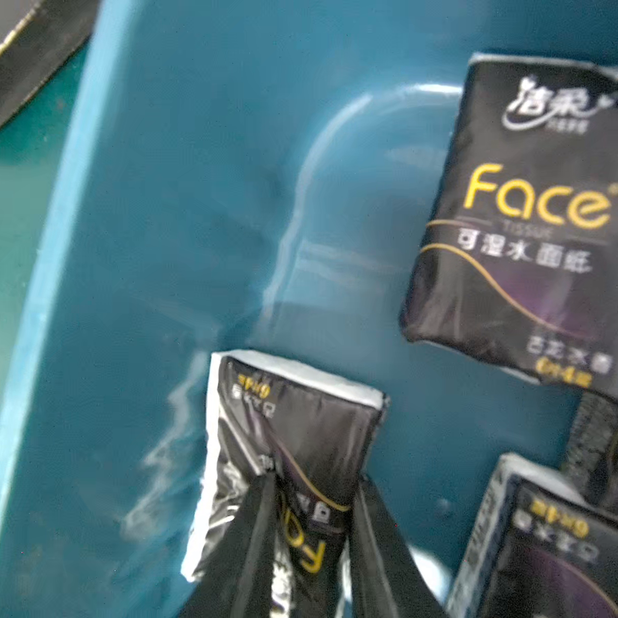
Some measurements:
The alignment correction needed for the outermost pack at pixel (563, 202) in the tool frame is 0.055 m to the right and 0.073 m up.
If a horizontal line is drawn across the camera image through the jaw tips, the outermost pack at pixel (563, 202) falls above it.
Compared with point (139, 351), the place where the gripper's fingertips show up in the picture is lower.
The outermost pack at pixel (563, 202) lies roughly 0.092 m from the fingertips.
